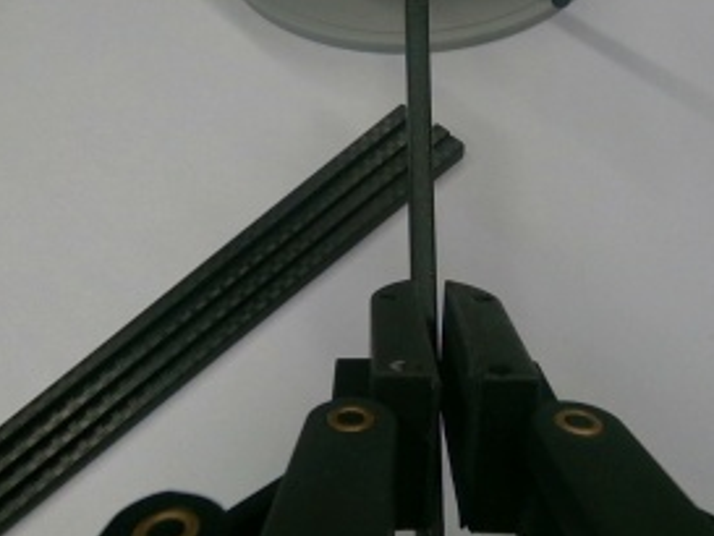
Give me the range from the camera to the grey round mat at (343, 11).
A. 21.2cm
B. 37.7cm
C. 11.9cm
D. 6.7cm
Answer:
A
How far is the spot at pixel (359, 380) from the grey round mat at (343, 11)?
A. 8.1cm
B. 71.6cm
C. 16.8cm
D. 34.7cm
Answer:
C
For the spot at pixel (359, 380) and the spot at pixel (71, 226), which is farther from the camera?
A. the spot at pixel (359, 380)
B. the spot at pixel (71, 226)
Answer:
B
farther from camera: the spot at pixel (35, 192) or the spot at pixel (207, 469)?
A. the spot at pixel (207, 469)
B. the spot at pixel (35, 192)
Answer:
B
